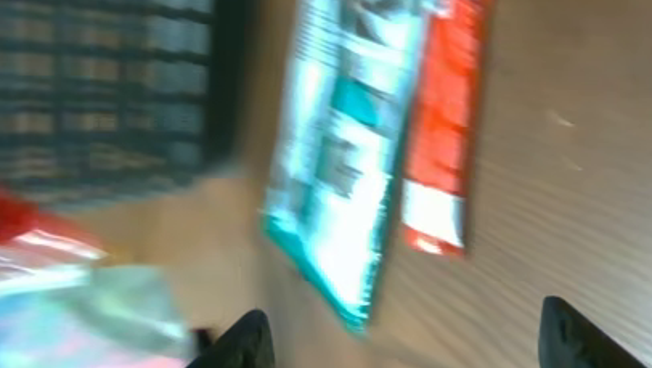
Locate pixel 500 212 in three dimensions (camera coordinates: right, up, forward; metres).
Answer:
(0.078, -0.013, 0.225)

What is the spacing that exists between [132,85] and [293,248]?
0.20 metres

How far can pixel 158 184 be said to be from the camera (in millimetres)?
499

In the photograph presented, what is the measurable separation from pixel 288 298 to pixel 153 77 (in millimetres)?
216

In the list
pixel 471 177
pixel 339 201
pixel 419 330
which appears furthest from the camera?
pixel 339 201

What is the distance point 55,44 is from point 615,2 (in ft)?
1.28

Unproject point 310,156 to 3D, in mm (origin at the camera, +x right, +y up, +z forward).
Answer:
(-9, 19, 363)

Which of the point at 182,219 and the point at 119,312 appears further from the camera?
the point at 119,312

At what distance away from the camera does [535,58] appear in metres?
0.20

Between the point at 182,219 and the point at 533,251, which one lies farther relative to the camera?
the point at 182,219

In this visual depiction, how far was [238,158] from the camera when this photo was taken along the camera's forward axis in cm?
53.2

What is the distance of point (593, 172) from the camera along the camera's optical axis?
18.2 cm

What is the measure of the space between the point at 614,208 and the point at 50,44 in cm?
40.2

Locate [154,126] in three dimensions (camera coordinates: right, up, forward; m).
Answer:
(-0.146, 0.051, 0.472)

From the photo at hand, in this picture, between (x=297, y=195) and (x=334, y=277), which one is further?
(x=297, y=195)

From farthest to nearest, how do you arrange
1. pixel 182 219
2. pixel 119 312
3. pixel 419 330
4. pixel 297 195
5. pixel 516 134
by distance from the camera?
1. pixel 119 312
2. pixel 182 219
3. pixel 297 195
4. pixel 419 330
5. pixel 516 134

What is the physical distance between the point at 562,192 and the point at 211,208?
495 millimetres

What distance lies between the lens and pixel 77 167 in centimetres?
45.4

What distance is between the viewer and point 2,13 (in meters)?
0.39

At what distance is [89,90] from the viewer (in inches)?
17.10

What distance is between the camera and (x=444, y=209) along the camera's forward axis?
0.806 ft

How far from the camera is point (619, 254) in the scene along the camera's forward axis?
175 mm

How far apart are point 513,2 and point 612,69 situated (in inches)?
2.30
